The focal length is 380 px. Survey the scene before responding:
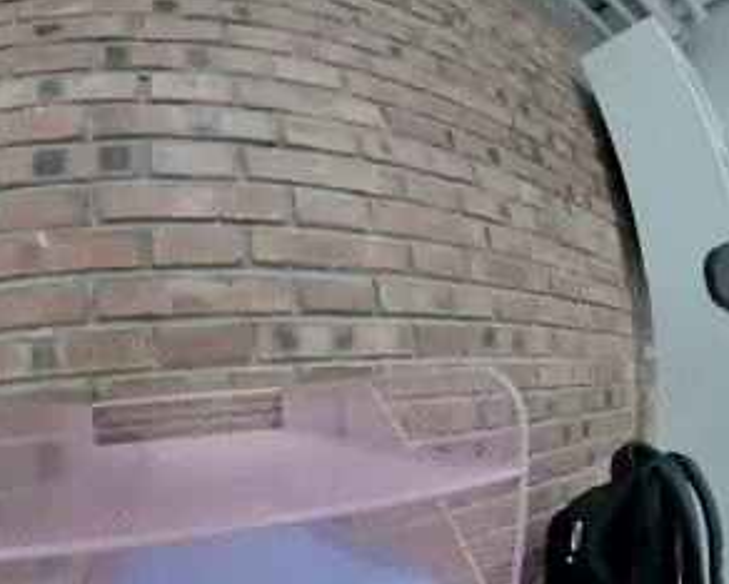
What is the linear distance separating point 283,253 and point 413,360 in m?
0.236

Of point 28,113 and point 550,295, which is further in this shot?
point 550,295

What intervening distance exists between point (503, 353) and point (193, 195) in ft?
1.771

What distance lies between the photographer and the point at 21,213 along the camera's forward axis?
32.7 centimetres

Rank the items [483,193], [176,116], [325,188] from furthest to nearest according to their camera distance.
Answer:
[483,193]
[325,188]
[176,116]

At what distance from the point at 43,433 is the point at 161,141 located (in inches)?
15.05

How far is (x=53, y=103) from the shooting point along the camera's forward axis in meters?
0.381

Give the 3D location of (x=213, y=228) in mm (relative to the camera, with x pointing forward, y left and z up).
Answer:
(445, 174, 84)

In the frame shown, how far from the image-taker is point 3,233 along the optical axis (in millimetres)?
311

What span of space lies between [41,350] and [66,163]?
0.230 meters

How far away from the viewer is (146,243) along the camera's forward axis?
0.396m

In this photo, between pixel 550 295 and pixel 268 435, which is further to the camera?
pixel 550 295

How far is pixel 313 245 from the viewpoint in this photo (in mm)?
513

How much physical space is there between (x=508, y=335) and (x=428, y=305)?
18.8 cm

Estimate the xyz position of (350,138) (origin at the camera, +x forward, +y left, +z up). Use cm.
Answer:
(59.9, 1.3, 23.0)

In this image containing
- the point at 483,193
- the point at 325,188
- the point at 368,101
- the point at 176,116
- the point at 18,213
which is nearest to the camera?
the point at 18,213

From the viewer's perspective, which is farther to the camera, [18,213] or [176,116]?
[176,116]

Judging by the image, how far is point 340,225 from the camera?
1.787ft

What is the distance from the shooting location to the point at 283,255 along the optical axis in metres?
0.486

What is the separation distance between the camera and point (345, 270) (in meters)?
0.531

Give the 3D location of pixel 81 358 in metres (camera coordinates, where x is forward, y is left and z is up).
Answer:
(0.322, 0.294, -0.052)

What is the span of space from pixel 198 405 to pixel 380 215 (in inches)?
14.73

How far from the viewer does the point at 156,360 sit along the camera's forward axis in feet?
1.201
